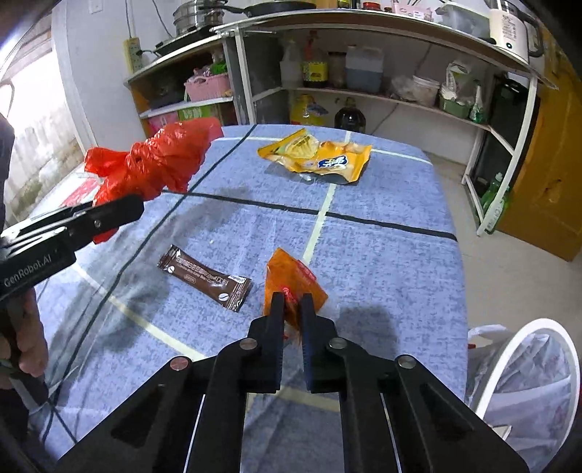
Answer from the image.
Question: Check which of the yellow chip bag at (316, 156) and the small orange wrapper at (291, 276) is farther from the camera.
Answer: Of the pair the yellow chip bag at (316, 156) and the small orange wrapper at (291, 276), the one farther out is the yellow chip bag.

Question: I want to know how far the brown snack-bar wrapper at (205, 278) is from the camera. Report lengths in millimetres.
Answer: The brown snack-bar wrapper at (205, 278) is at a depth of 165 mm.

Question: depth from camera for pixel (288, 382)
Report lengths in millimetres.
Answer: In this image, the depth of pixel (288, 382) is roughly 117 mm.

